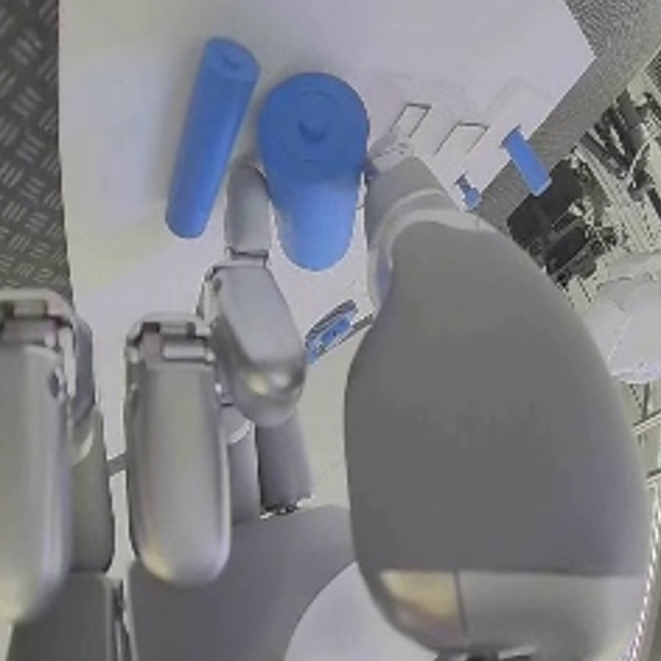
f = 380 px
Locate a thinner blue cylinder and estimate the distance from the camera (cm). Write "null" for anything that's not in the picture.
208,133, 9.6 cm
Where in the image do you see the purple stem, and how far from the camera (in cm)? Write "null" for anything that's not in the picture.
null
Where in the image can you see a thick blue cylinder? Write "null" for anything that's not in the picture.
317,163
